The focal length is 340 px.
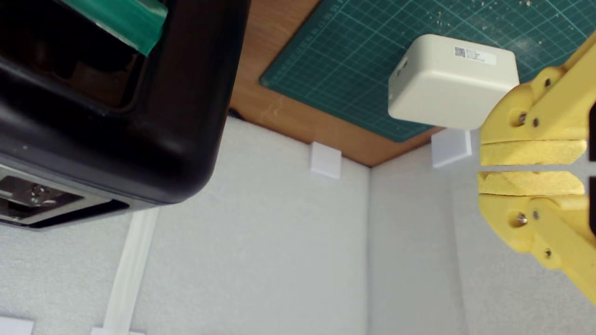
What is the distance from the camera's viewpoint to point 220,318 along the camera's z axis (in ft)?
1.866

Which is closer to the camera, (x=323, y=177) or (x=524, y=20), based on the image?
(x=524, y=20)

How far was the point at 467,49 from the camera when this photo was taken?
45.0 centimetres

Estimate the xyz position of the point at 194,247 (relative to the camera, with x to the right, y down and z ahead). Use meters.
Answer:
(-0.157, 0.123, 0.583)

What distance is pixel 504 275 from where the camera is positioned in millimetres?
502

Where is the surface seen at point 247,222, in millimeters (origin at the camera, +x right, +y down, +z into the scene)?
(-77, 91, 647)

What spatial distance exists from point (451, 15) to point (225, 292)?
0.523m

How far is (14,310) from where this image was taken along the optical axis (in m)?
0.435

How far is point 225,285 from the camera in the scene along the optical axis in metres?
0.589

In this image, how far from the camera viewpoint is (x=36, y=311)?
44.7cm

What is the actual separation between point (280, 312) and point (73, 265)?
339 millimetres

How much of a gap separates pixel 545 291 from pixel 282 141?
1.659ft

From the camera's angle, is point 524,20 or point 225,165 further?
point 225,165

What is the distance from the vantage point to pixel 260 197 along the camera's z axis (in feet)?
2.215

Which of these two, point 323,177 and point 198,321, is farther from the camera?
point 323,177

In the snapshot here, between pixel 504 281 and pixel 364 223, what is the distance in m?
0.319

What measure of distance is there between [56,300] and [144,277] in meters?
0.115

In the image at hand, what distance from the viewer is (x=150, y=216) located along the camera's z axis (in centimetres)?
55.8

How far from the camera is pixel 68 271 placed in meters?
0.480

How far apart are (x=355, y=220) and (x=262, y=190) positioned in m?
0.232

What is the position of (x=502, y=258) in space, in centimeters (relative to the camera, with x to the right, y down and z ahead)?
(31.5, 12.5, 51.2)
